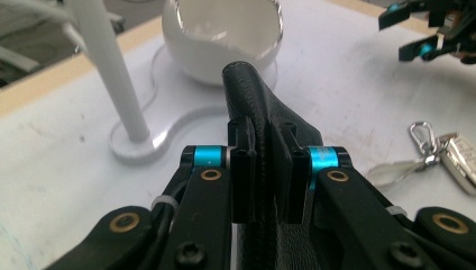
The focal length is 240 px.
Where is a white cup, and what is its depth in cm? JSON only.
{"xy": [220, 32], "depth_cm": 28.4}
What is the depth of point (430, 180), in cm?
25.0
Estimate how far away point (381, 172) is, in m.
0.25
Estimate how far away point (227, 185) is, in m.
0.07
